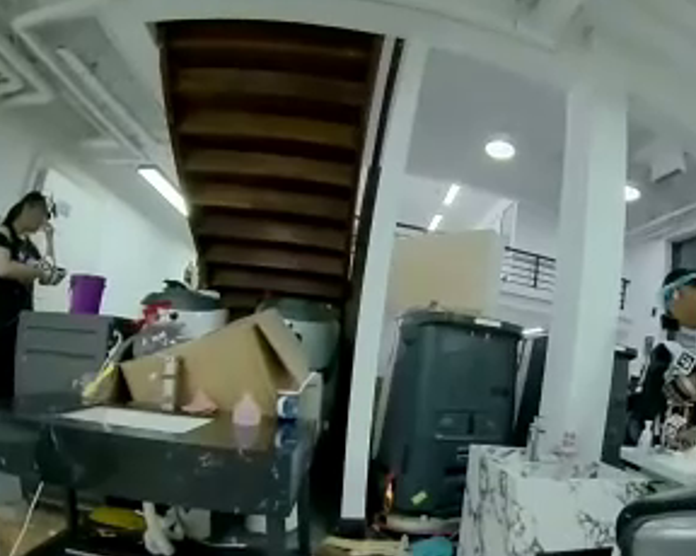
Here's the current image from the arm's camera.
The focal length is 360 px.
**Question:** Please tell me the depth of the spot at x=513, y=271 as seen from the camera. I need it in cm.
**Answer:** 598.0 cm from the camera.

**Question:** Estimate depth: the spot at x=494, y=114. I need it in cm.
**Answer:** That's 503.2 cm.

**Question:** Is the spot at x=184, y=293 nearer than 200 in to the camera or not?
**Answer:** yes

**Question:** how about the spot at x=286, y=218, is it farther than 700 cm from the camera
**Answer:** no

